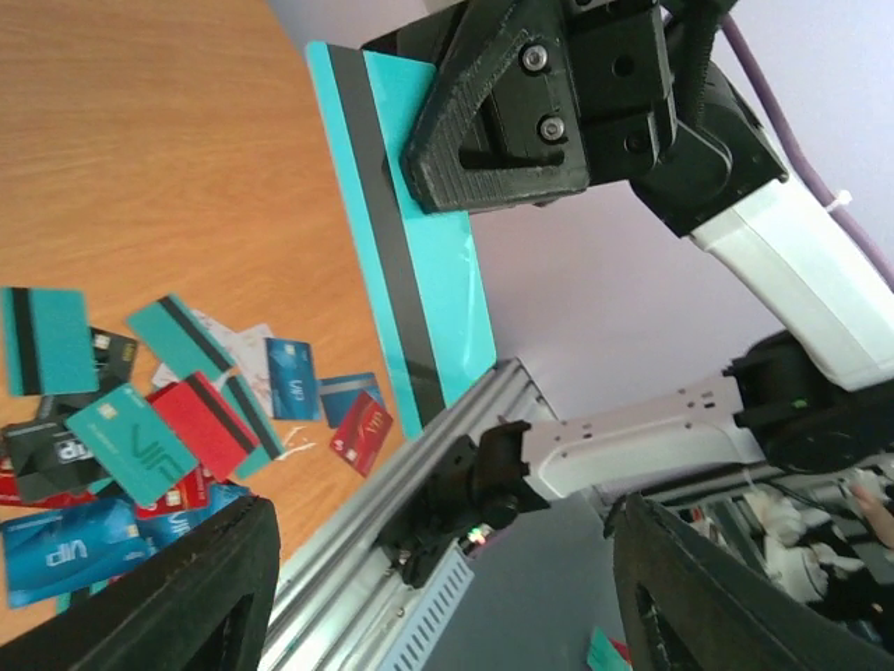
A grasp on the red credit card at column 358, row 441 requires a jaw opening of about 0.053m.
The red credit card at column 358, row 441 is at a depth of 0.576m.
